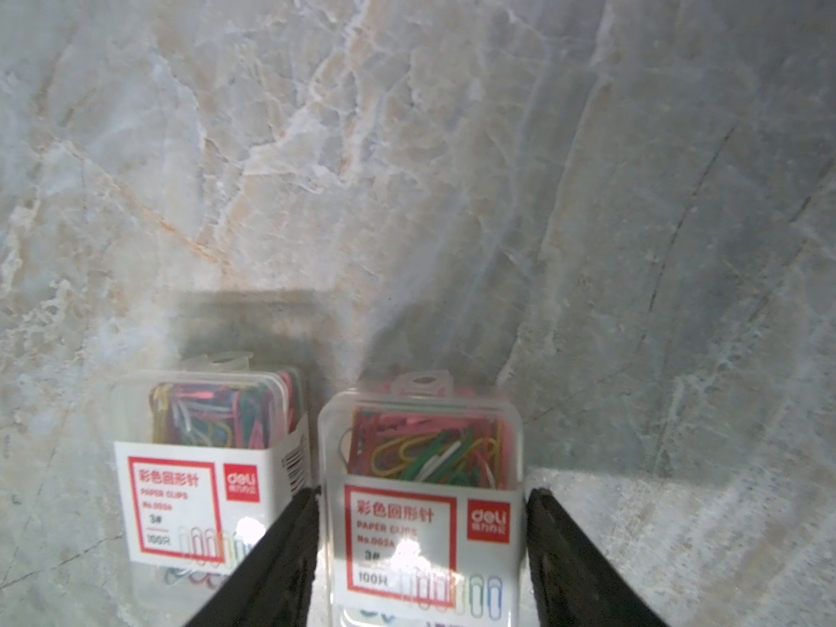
the red label at (489, 519) width = 0.4 inches.
the red label at (489, 519) depth value = 3.3 inches.
